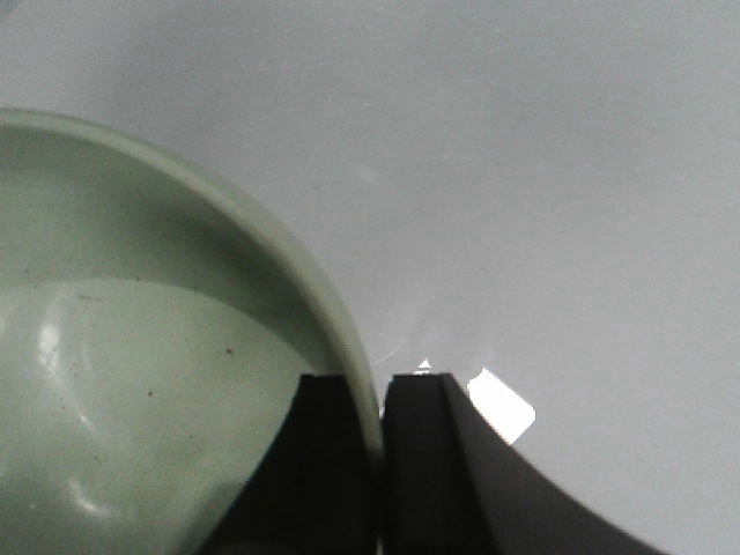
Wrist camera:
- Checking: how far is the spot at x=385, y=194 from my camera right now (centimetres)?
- 22.1 cm.
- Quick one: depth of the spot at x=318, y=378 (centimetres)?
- 11.0 cm.
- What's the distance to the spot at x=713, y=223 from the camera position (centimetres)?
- 20.7 cm.
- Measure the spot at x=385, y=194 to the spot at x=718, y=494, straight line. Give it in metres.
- 0.172 m.
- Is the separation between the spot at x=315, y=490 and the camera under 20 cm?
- Yes.
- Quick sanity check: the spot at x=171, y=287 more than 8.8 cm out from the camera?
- Yes.
